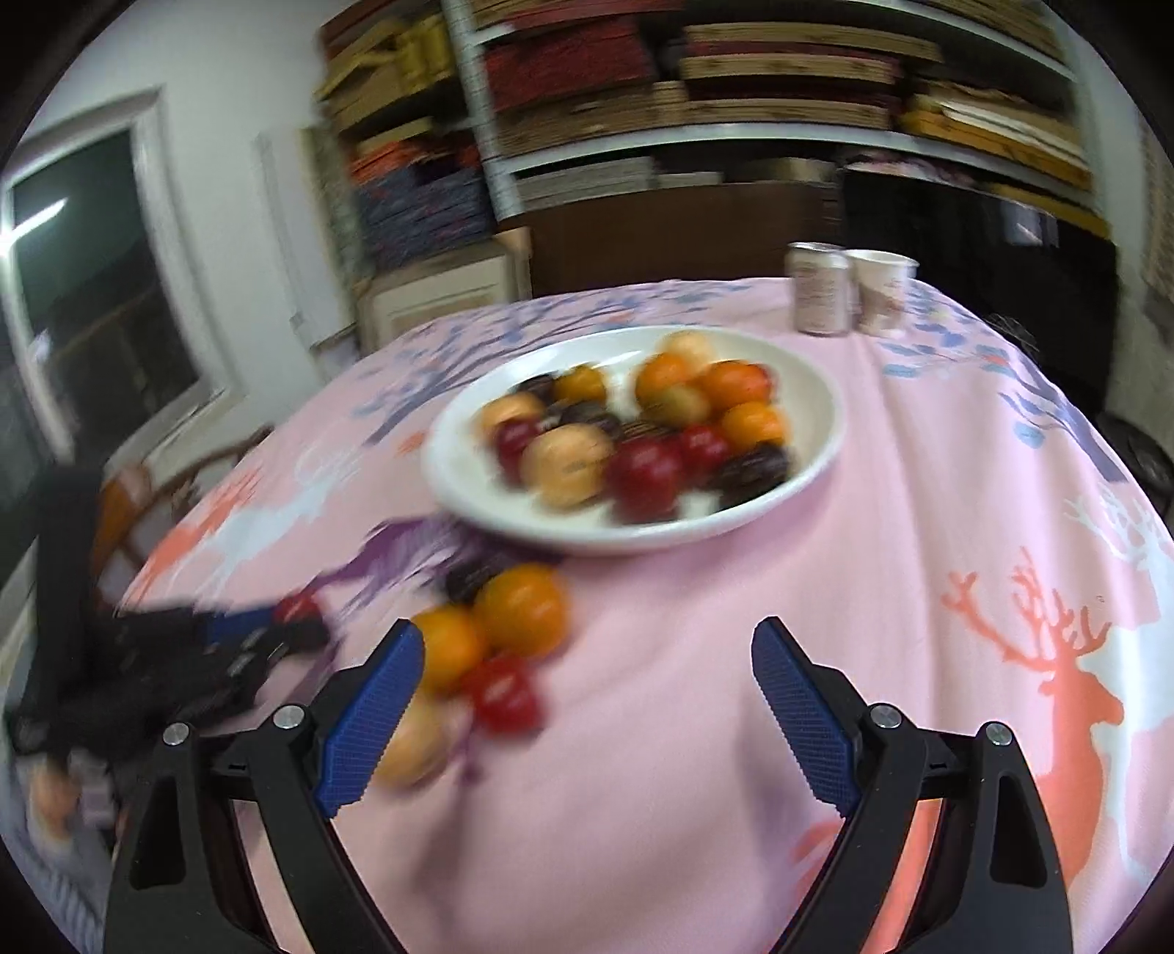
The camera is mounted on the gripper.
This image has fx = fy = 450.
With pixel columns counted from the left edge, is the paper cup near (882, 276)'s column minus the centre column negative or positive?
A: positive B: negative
A
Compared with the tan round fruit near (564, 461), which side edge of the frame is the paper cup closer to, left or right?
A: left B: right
B
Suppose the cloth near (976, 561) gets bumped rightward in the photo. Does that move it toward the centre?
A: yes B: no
B
